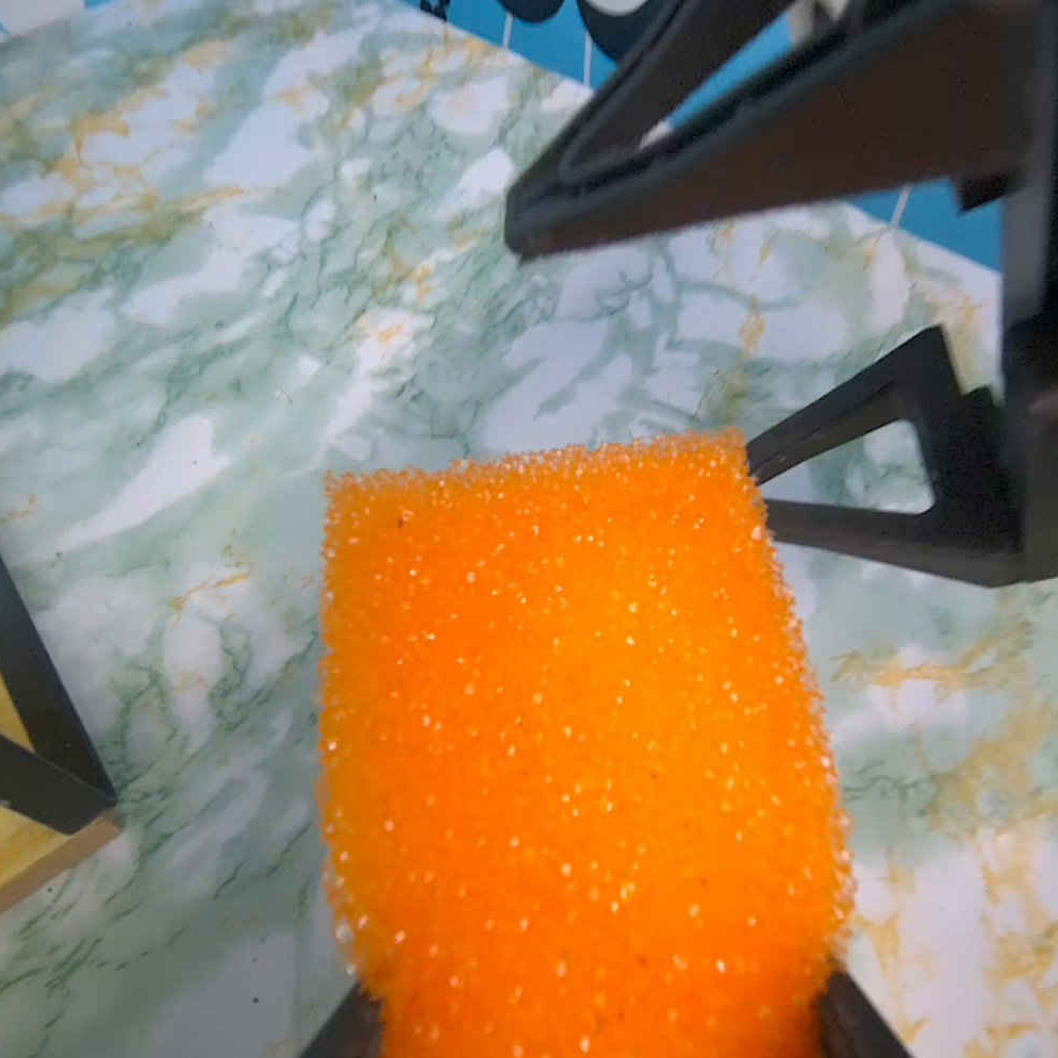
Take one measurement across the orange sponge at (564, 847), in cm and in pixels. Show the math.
Real span ≈ 6.2 cm
Endpoints: (329, 848), (844, 847)
Span in pixels = √((844 - 329)² + (848 - 847)²) = 515 px
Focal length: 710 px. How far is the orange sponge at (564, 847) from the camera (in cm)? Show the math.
Depth = focal length × real span / span in pixels = 710 × 6.2 / 515 = 8.5 cm
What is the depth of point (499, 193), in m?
0.365
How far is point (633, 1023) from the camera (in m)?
0.076
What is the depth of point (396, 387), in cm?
29.2
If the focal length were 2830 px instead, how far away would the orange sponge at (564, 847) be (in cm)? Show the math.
Depth = focal length × real span / span in pixels = 2830 × 6.2 / 515 = 34.1 cm
